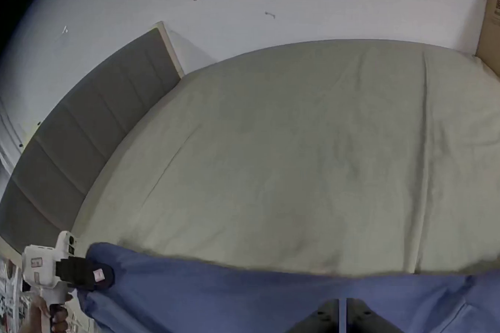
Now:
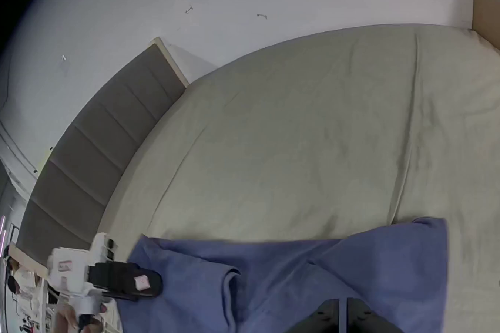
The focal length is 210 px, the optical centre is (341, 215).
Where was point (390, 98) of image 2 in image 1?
[401, 120]
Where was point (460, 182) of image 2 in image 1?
[469, 215]
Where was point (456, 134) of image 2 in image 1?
[465, 165]
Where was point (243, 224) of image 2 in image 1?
[243, 241]
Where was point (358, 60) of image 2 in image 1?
[367, 74]
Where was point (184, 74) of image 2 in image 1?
[180, 64]
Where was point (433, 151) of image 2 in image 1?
[444, 181]
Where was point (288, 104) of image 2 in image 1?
[293, 111]
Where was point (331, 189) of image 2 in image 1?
[343, 212]
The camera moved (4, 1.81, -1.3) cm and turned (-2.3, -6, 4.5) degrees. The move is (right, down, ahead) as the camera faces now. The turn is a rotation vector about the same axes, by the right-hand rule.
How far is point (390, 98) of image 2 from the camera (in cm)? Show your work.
Same point in image 1: (401, 120)
Lens distortion: too large to triangulate
Depth ≈ 33.8 cm
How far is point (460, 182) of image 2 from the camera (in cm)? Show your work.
Same point in image 1: (469, 215)
Lens distortion: too large to triangulate
Depth ≈ 23.5 cm
